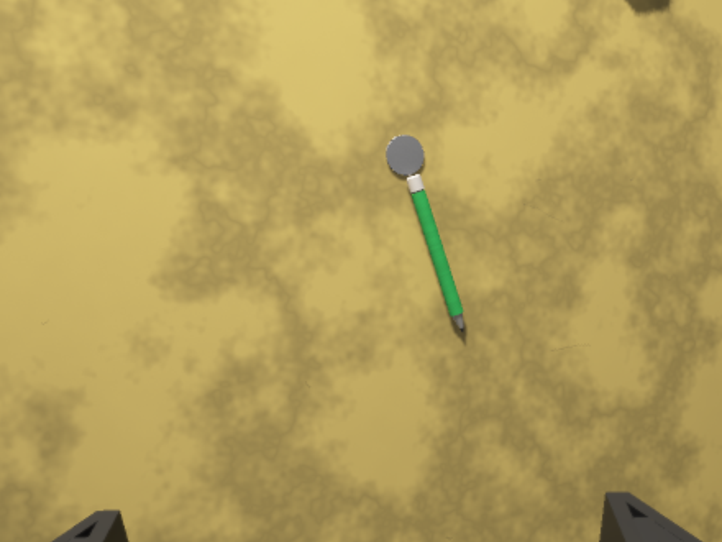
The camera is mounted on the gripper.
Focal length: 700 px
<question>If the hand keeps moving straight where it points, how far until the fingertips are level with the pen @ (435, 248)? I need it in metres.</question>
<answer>0.244 m</answer>
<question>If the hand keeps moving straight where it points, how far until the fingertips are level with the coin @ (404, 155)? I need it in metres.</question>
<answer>0.264 m</answer>
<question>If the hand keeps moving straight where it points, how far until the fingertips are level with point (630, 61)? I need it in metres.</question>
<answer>0.326 m</answer>
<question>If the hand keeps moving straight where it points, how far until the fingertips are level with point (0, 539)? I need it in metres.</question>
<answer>0.142 m</answer>
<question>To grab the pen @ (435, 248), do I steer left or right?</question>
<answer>Right</answer>
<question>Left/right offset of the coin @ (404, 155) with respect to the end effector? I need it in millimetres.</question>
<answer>12 mm right</answer>
